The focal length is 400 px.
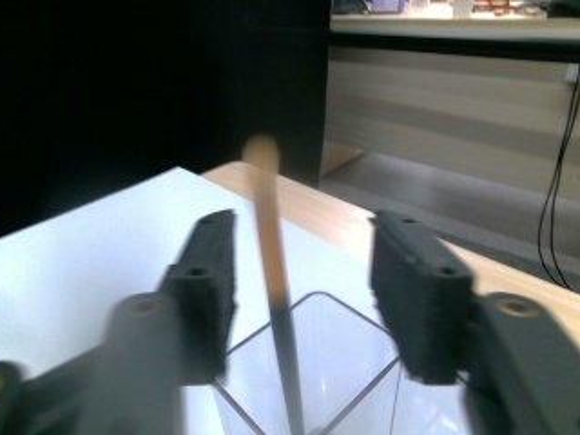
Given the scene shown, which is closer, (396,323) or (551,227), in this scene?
(396,323)

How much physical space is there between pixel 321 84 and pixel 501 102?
1.786 feet

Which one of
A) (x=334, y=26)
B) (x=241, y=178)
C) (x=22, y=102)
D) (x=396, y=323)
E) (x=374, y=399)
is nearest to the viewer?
(x=396, y=323)

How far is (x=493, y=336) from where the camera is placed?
0.064m

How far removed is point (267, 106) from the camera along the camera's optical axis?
4.070 ft

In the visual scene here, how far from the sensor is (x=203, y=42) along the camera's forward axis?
1117mm

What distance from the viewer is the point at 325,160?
189.1 centimetres

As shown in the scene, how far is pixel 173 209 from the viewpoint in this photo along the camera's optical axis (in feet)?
1.437

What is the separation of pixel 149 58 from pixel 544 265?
1.364 m

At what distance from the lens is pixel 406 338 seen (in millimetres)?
86

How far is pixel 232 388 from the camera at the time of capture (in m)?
0.139

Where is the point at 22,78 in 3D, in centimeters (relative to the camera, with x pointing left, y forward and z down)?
(57.2, 80.6, -29.7)

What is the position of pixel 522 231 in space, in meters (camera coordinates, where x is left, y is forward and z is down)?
(-0.838, 1.460, 0.049)

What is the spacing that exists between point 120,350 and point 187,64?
1.170 meters

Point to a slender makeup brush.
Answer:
(274, 272)

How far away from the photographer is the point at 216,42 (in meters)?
1.144

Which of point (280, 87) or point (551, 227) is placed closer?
point (280, 87)

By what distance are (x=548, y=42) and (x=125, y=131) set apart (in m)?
0.969
